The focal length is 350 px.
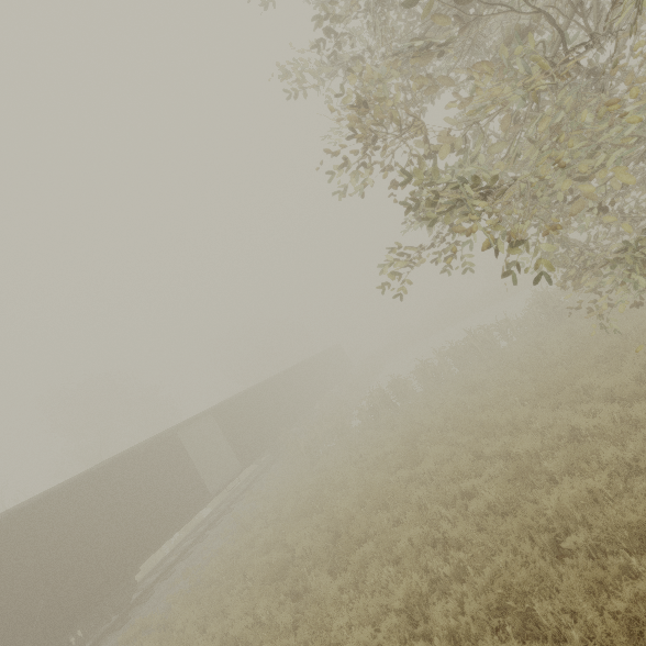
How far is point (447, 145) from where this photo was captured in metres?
5.48

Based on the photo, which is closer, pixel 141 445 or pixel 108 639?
pixel 108 639

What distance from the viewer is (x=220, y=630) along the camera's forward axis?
829 centimetres

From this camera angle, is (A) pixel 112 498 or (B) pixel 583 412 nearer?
(B) pixel 583 412

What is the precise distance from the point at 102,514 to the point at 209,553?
425 cm

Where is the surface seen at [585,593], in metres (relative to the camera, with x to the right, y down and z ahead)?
(3.07, 3.18, 4.11)

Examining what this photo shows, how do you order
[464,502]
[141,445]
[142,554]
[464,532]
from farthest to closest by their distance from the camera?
[141,445] → [142,554] → [464,502] → [464,532]

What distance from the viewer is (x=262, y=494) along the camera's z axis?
16.5 metres

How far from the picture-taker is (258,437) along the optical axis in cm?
2103

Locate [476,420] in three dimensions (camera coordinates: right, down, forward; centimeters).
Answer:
(477, 306, 1098)

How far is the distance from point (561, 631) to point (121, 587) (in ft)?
43.2

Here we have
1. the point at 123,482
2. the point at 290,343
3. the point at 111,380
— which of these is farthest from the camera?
the point at 290,343

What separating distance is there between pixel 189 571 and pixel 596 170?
52.2 ft

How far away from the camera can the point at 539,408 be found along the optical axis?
9.43 m

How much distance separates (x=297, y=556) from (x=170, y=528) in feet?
23.0

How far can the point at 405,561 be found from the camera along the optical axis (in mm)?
6526

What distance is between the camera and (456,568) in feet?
20.1

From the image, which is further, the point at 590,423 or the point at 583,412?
the point at 583,412

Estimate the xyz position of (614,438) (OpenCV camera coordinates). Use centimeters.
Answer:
(546, 219, 662)

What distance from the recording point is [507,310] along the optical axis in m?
32.5

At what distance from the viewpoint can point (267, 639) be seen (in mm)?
6440
